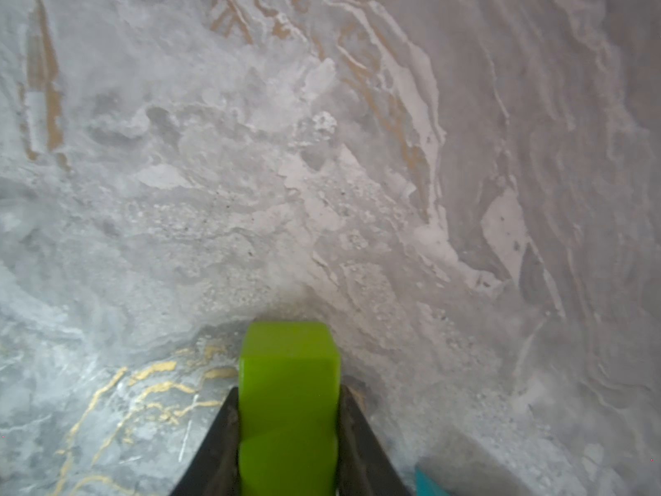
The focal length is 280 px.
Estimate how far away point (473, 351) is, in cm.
11.9
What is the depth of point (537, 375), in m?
0.12
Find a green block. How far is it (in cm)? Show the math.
Location: (288, 388)
Edge pixels: (239, 408), (337, 409)
Apparent size = √((337 - 239)² + (409 - 408)²) = 98 px
Actual size ≈ 2.7 cm
Depth = focal length · actual size / apparent size = 280 · 2.7 / 98 = 7.7 cm
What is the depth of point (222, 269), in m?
0.11
